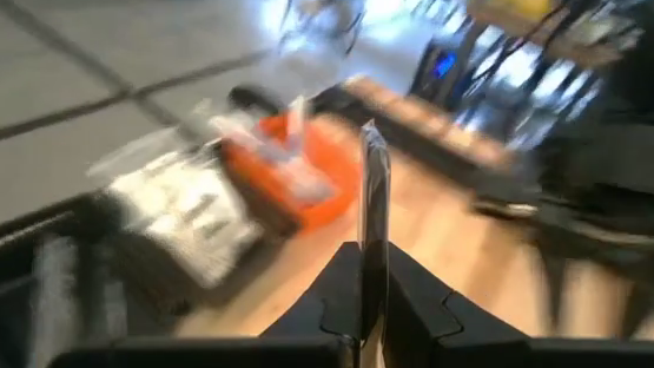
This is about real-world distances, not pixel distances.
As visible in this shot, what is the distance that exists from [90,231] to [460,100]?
2129 mm

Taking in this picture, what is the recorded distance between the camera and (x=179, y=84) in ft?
7.605

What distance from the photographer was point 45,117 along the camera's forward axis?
5.971ft

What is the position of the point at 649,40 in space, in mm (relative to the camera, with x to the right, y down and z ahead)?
(174, -77, 201)

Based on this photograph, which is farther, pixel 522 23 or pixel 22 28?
pixel 22 28

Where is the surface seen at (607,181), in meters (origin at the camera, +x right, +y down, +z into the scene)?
(0.162, -0.002, 0.214)

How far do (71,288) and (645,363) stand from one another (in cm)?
35.9

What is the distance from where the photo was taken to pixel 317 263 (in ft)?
1.333

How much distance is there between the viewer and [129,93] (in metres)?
2.127

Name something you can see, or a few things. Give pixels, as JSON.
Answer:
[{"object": "thin dark strip", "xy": [372, 211]}]

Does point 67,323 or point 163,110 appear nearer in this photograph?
point 67,323

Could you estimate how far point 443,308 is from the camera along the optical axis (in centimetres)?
6.6

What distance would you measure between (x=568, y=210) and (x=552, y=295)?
0.055 meters

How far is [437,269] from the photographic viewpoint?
1.432 ft

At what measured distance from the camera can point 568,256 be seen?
0.235 metres

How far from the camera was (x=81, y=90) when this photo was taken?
2049 millimetres

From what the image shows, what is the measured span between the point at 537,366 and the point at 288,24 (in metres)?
3.637

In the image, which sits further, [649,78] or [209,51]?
[209,51]
